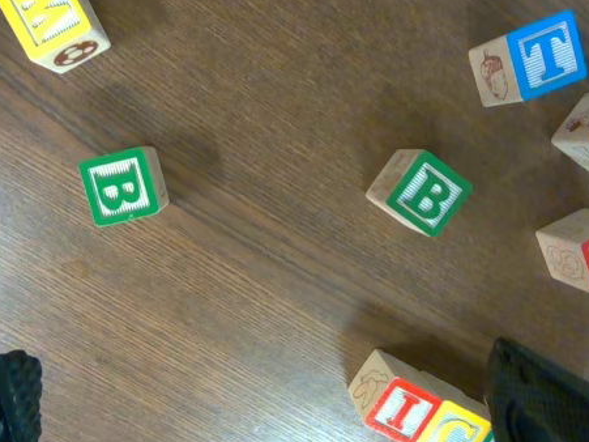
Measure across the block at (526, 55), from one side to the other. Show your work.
True size ≈ 3.0 cm
Opposite edges: (517, 30), (542, 94)
Size in the image = √((542 - 517)² + (94 - 30)²) = 69 px
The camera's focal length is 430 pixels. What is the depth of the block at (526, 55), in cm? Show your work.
Distance = focal length × true size / size in the image = 430 × 3.0 / 69 = 18.7 cm
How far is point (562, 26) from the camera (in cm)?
18.2
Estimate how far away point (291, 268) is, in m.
0.228
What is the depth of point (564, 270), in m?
0.219
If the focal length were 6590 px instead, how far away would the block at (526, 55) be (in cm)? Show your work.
Distance = focal length × true size / size in the image = 6590 × 3.0 / 69 = 286.5 cm
